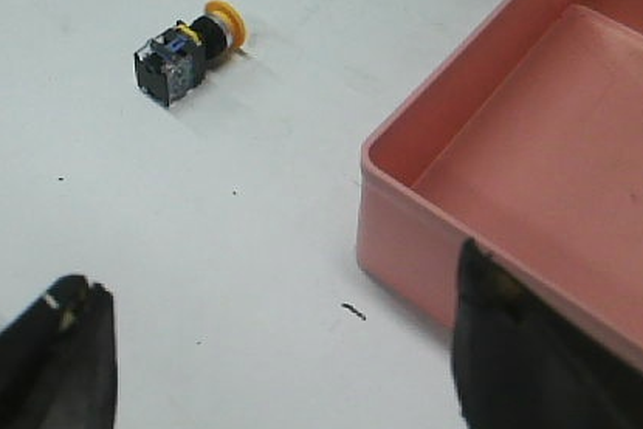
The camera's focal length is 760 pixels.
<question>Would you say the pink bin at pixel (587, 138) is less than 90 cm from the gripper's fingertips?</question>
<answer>yes</answer>
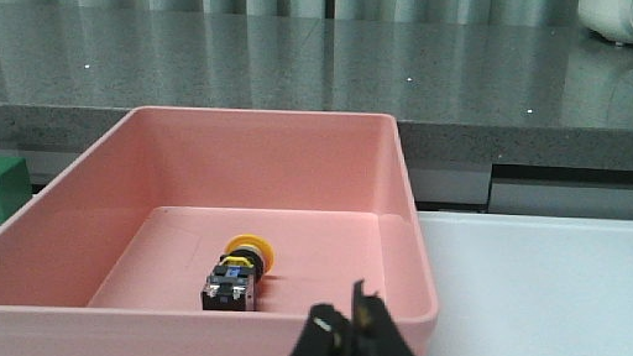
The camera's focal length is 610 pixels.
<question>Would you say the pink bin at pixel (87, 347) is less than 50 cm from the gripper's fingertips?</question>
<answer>yes</answer>
